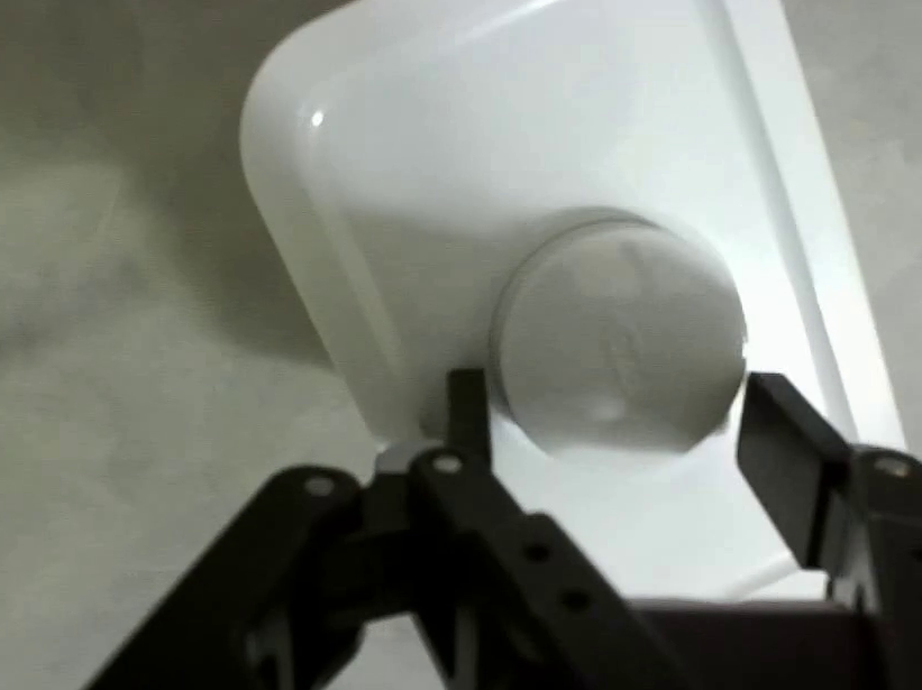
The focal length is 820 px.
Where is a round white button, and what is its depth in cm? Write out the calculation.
Pixel: (621, 337)
Edge pixels: (491, 336), (743, 343)
Span in the image = √((743 − 491)² + (343 − 336)²) = 252 px
True span ≈ 4.9 cm
Distance from the camera = focal length × true span ÷ span in the image = 820 × 4.9 ÷ 252 = 15.9 cm
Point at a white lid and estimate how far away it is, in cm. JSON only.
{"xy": [541, 121], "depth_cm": 15.7}
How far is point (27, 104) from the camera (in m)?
0.29
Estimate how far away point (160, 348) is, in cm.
32.0
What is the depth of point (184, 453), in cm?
33.4
